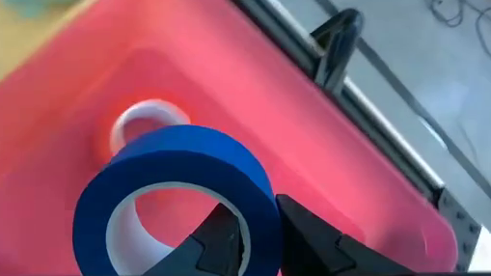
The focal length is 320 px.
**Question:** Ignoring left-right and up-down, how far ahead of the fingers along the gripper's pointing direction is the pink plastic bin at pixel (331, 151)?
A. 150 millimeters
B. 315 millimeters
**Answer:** A

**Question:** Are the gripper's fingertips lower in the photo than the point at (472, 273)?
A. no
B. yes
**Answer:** A

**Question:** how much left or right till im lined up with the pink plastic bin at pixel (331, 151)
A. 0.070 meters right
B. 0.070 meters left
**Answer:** A

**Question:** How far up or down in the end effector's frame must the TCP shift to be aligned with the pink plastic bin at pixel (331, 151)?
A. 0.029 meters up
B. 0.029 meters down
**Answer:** B

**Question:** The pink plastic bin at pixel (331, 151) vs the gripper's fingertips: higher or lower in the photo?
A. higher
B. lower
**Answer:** A

